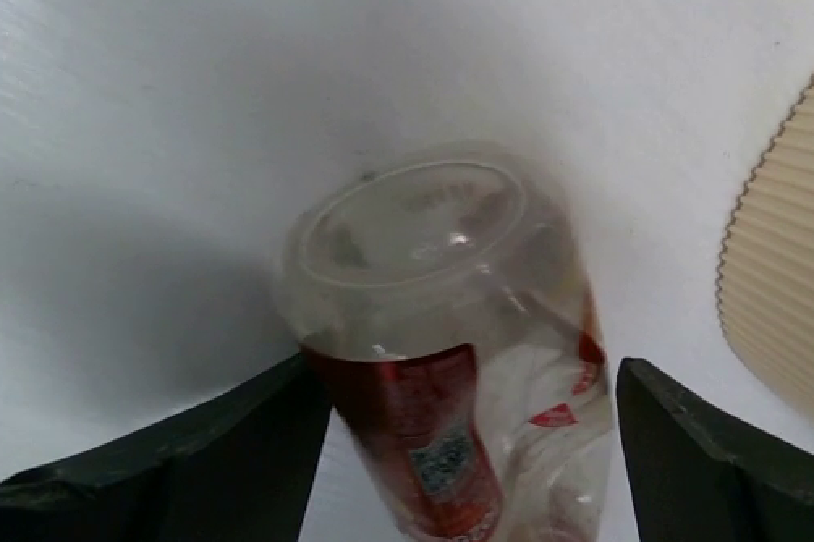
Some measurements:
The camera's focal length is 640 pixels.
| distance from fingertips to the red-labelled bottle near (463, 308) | 4.0 centimeters |
